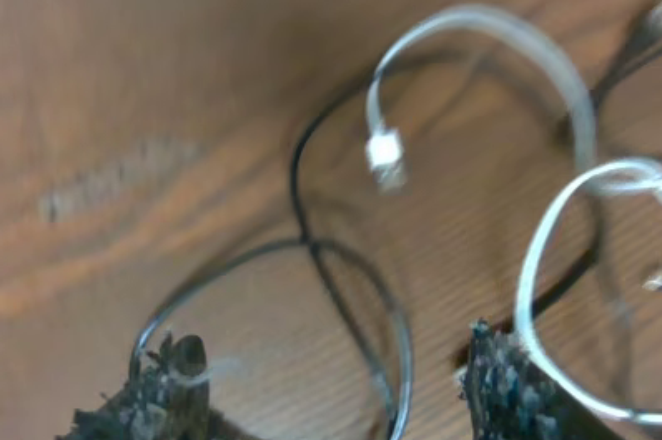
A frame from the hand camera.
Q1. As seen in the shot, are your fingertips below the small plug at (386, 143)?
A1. Yep.

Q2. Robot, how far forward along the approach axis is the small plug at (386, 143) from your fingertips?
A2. 18.8 centimeters.

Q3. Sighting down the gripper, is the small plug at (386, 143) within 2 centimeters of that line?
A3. Nope.

